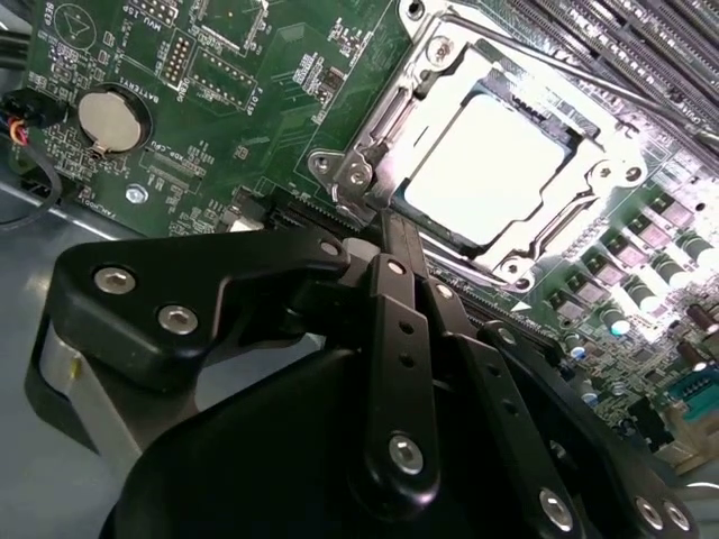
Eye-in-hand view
Operator: How far is the socket at (478, 156) from me, looking through this camera? Round it.
Robot: 15 centimeters
Operator: How far is the motherboard at (243, 83) from me, looking through this camera? Round it.
Robot: 14 centimeters
Operator: From this vantage point, how far off is the cpu at (494, 170)? Round it.
Robot: 15 centimeters
Operator: Estimate how far from the lens pixel (600, 39) is. Round it.
Robot: 13 centimeters
Operator: How far does the cpu at (494, 170) sit from the motherboard at (243, 83)? Round it.
Robot: 9 centimeters
